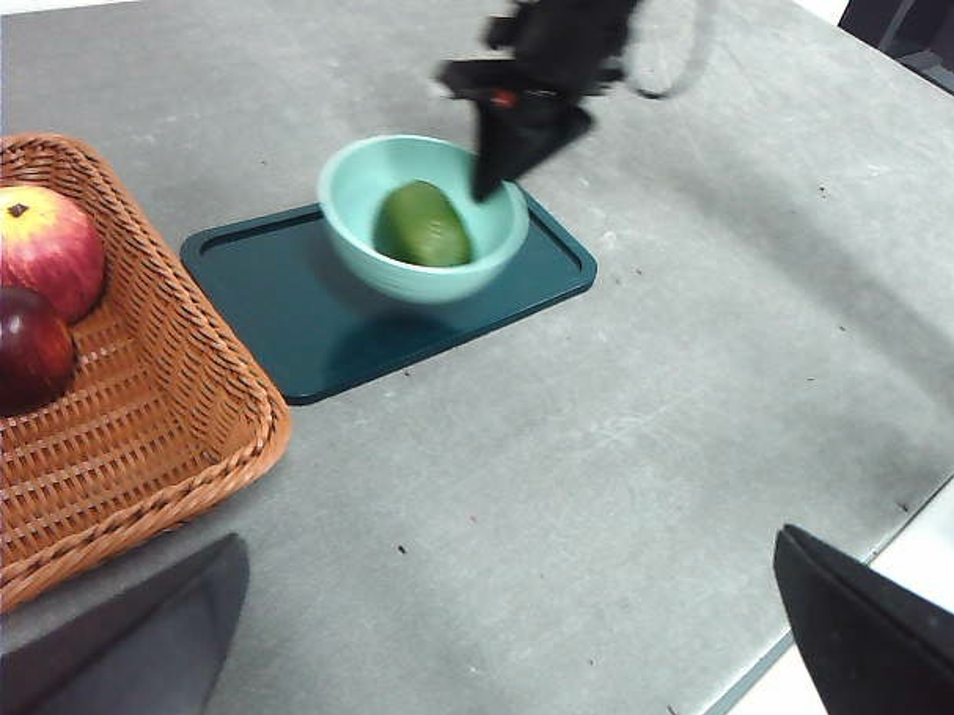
How far forward of the tool tip is the teal bowl at pixel (352, 173), along the tool axis?
[A] 203 mm [B] 373 mm
-> B
Say which of the wicker basket at pixel (142, 425) and the dark tray at pixel (267, 300) is closer to the gripper's fingertips.
[A] the wicker basket [B] the dark tray
-> A
Sideways adjustment for the avocado at pixel (421, 225)?
[A] right by 61 mm [B] left by 61 mm
-> B
How far are the gripper fingertips from the red-orange fruit at pixel (47, 249)?
[A] 370 mm [B] 144 mm [C] 231 mm [D] 592 mm
-> A
Are the gripper fingertips closer than 800 mm to the dark maroon fruit at pixel (27, 349)?
[A] No [B] Yes
-> B
Tell me how much farther the gripper must advance to line up with the avocado at pixel (421, 225).
[A] 218 mm [B] 583 mm [C] 357 mm
-> C
